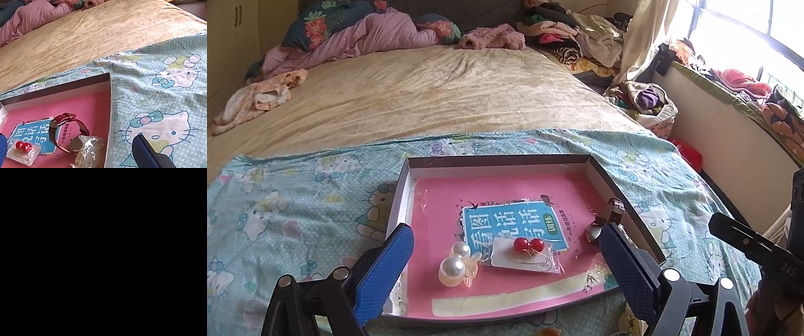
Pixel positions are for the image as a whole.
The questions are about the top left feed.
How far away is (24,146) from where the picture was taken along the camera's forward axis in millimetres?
252

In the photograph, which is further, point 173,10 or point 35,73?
point 173,10

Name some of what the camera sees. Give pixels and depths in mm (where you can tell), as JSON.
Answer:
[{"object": "shallow box", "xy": [106, 119]}, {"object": "red-strap watch", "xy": [68, 131], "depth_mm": 286}, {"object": "card", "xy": [20, 155], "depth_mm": 253}]

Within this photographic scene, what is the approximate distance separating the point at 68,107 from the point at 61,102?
30 mm

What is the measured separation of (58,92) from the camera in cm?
37.2

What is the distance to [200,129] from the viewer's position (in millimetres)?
209

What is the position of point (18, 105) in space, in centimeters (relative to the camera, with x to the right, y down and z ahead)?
(-21.0, 5.3, 39.8)

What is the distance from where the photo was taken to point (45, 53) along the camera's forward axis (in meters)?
0.686

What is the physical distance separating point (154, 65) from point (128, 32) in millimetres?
277

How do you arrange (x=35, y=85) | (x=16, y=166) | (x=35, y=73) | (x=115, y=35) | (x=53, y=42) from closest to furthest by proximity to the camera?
1. (x=16, y=166)
2. (x=35, y=85)
3. (x=35, y=73)
4. (x=115, y=35)
5. (x=53, y=42)

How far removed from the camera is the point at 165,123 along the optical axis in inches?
9.38

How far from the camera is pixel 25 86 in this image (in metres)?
0.492

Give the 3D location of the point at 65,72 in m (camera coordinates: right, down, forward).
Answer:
(-0.106, -0.034, 0.484)

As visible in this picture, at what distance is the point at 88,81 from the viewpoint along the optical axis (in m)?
0.355

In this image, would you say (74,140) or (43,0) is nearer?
(74,140)

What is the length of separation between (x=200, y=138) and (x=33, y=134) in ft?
0.929

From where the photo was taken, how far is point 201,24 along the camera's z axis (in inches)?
19.25

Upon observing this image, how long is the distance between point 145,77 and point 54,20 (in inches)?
50.85
